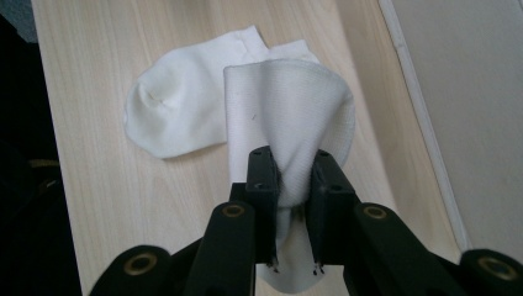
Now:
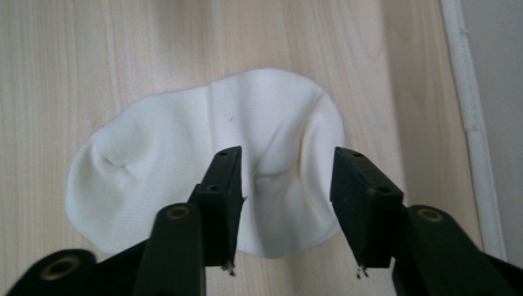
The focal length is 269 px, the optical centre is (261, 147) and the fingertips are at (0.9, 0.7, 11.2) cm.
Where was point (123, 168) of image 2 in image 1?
[162, 102]
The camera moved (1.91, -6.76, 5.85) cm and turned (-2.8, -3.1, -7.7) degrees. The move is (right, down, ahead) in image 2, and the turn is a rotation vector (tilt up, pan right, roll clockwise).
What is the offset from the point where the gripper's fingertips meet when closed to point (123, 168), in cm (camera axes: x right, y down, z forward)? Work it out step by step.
Match in image 1: (162, 102)
Lens distortion: small
Corrected for the turn = (162, 102) rotated by (2.8, 3.1, 7.7) degrees = (185, 77)
Parallax in y = 77 - 168 = -91 px
Pixels from centre = 77 - 147 = -70 px
Depth = (focal length * move down - pixels from centre * move ahead) / parallax = (269 * (-6.76) - (-70) * 5.85) / (-91) = (-1818.44 - (-409.5)) / (-91) = -1408.94 / (-91) = 15.5 cm
Right of the camera = (x - centre x) * depth / focal length = (123 - 261) * 15.5 / 269 = -8.0 cm
Down from the camera = (y - centre y) * depth / focal length = (168 - 147) * 15.5 / 269 = 1.2 cm
Offset = (right, down, depth) - fingertips = (-8.0, 1.2, 15.5) - (0.9, 0.7, 11.2) = (-8.9, 0.5, 4.3) cm
Between the fingers? no
